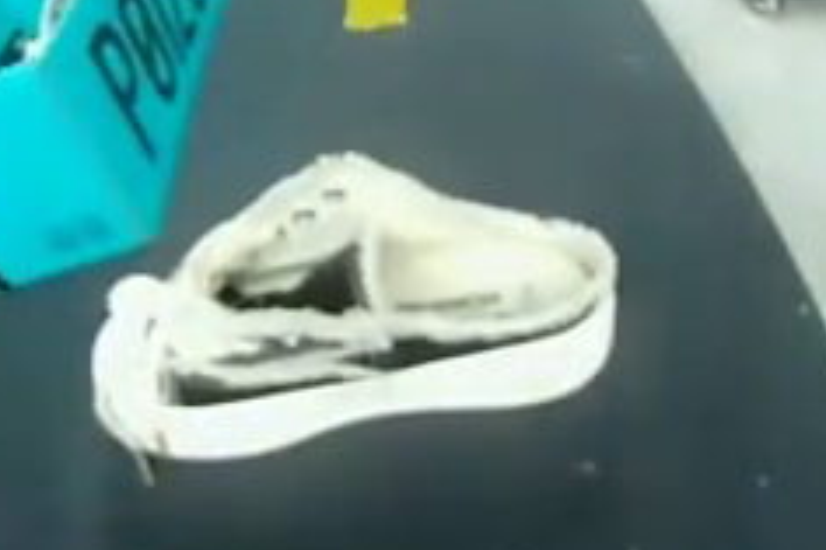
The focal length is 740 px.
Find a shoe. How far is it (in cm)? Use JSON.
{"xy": [341, 352], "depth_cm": 29.0}
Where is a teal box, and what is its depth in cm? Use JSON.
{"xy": [1, 145], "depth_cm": 36.2}
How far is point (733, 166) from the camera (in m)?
0.415
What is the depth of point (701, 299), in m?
0.366
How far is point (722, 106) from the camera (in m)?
1.492
